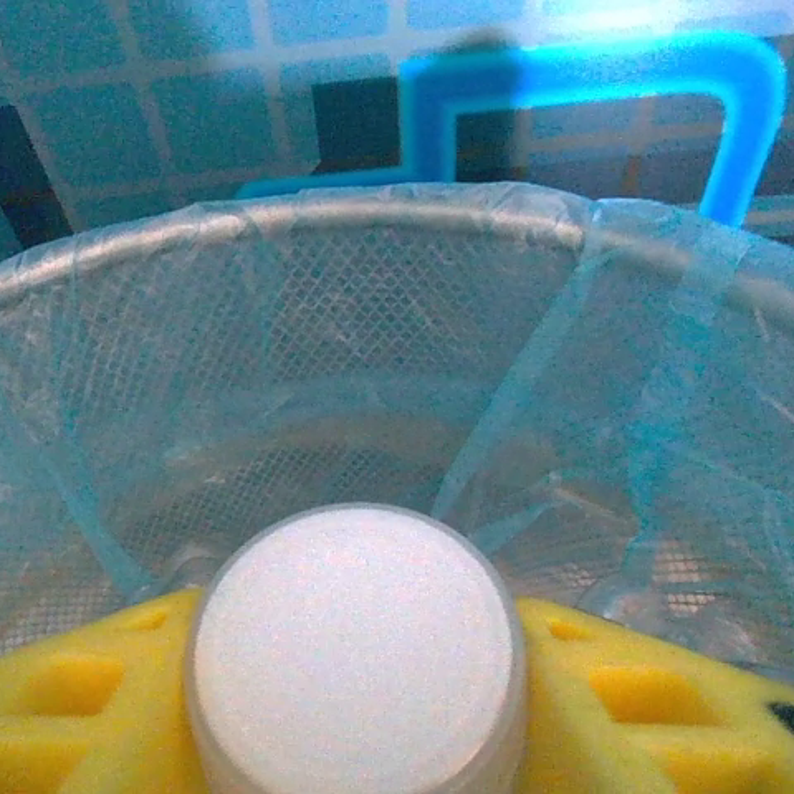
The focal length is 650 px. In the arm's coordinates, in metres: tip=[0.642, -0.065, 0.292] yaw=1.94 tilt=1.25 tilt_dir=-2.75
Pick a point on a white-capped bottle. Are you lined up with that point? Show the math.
White-capped bottle: pixel (351, 637)
Spot straight below the gripper: (359, 632)
Gap right in the picture: about 0.000 m
Gap up in the picture: about -0.010 m
Picture right, in the arm's axes = (cos(yaw), sin(yaw)) = (cos(1.94), sin(1.94)) = (-0.361, 0.933)
Picture up, in the arm's axes = (-sin(yaw), cos(yaw)) = (-0.933, -0.361)
Move = gap right * picture right + gap up * picture up = 0.000 * (-0.361, 0.933) + (-0.010) * (-0.933, -0.361) = (0.009, 0.004) m
Goal = tip + move = (0.642, -0.065) + (0.009, 0.004) = (0.651, -0.061) m
Distance to move = sqrt(0.009^2 + 0.004^2) = 0.010 m
Lined up (within 0.02 m)? 0.010 < 0.02, so yes
